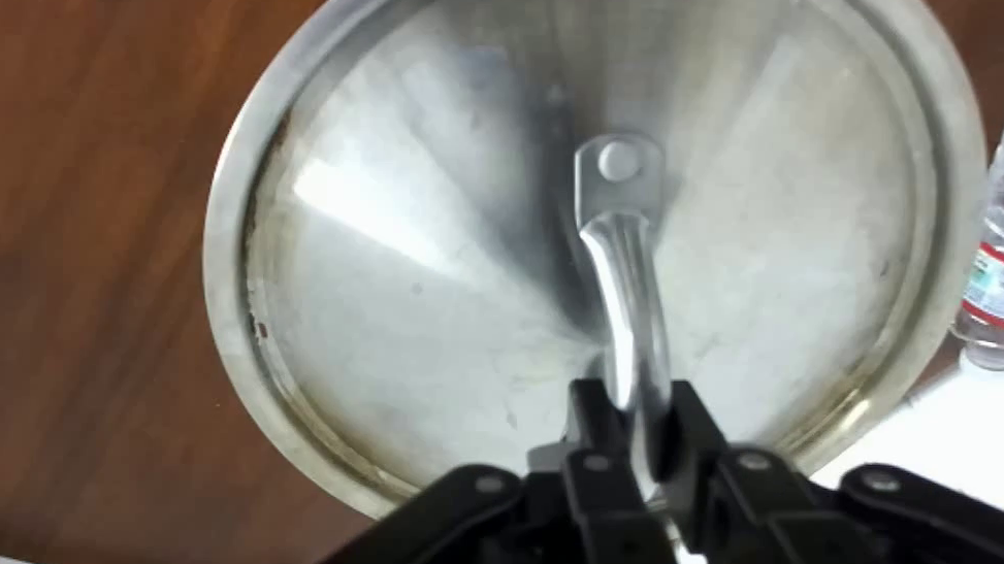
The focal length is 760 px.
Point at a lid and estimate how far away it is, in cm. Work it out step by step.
Pixel: (407, 307)
Edge pixels: (205, 242), (975, 242)
Apparent size = 975 - 205 = 770 px
True size ≈ 18.5 cm
Depth = focal length * true size / apparent size = 760 * 18.5 / 770 = 18.3 cm
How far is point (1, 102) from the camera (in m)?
0.316
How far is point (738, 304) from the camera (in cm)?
19.1
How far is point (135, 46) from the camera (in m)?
0.303
